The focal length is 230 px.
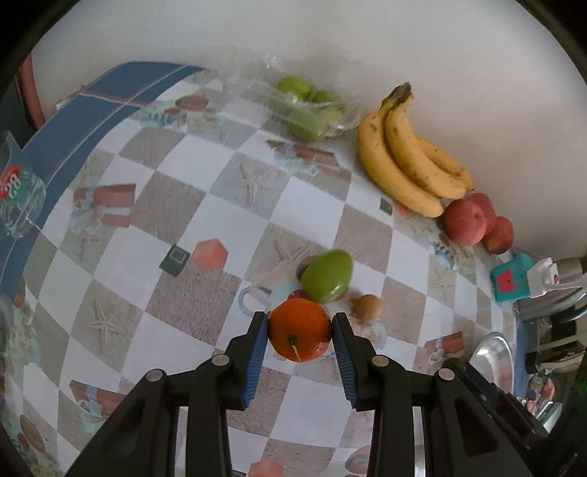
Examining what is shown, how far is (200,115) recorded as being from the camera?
0.752 ft

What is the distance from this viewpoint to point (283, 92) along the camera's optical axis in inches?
10.08

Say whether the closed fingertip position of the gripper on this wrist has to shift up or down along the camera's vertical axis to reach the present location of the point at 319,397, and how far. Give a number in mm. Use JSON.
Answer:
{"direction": "down", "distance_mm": 84}

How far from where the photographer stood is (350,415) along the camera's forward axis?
167mm

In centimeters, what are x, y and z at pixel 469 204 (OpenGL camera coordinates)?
(25.4, 7.9, -25.6)

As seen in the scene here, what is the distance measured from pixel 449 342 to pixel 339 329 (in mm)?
230

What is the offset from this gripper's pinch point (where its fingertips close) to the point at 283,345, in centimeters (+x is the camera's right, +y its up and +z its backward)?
(-0.7, -0.9, 2.5)

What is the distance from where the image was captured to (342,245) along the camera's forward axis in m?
0.221

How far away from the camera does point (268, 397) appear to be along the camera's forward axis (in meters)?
0.155

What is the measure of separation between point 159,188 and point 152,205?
0.063 ft

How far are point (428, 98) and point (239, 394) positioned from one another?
1.338 ft

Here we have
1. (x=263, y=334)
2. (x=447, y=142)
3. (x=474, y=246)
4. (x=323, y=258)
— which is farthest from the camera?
(x=474, y=246)

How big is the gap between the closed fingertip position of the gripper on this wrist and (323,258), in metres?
0.064

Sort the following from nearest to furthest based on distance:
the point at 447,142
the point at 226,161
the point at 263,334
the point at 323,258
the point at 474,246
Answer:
the point at 263,334 → the point at 323,258 → the point at 226,161 → the point at 447,142 → the point at 474,246

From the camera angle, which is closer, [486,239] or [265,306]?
[265,306]

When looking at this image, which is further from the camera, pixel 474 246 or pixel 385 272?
pixel 474 246

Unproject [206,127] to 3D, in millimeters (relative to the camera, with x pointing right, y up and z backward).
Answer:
(-109, 157, -223)

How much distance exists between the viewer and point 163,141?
0.197 metres

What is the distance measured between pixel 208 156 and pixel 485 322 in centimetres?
46.2

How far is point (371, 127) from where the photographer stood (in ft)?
0.769

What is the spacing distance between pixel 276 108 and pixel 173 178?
14.6 cm

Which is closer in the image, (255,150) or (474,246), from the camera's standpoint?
(255,150)

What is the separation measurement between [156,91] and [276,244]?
1.053ft

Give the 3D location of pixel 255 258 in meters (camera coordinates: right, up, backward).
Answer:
(-0.036, 0.000, -0.192)

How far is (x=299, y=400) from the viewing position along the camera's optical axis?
0.529 feet

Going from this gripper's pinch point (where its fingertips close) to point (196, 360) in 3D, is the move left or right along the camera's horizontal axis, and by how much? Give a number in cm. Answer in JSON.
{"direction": "left", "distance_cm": 7.8}

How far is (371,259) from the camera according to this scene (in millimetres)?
226
